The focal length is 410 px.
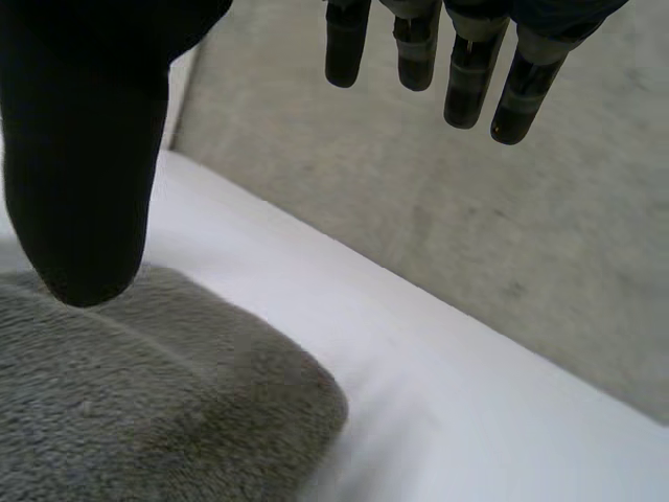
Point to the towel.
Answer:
(147, 397)

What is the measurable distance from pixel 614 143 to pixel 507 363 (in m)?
0.333

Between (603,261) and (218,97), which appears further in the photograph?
(218,97)

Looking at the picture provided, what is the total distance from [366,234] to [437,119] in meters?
0.227

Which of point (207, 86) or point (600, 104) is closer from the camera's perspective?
point (600, 104)

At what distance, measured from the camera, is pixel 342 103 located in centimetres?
74.3

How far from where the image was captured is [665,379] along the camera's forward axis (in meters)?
0.553

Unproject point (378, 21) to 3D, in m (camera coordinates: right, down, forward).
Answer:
(0.082, -0.385, 0.697)

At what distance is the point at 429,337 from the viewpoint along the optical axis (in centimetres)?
53.3

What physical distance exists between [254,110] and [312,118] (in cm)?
13.9

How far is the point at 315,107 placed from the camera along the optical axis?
76.9cm

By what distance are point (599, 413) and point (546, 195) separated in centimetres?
30.2

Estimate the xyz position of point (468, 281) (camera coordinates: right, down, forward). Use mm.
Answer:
(223, 55, 665)

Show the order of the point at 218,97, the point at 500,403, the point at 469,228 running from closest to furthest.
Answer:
the point at 500,403 → the point at 469,228 → the point at 218,97

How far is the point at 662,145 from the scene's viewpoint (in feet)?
1.746

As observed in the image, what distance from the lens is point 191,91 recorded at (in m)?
0.913

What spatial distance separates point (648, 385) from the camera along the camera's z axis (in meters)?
0.563

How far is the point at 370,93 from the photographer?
2.349 feet
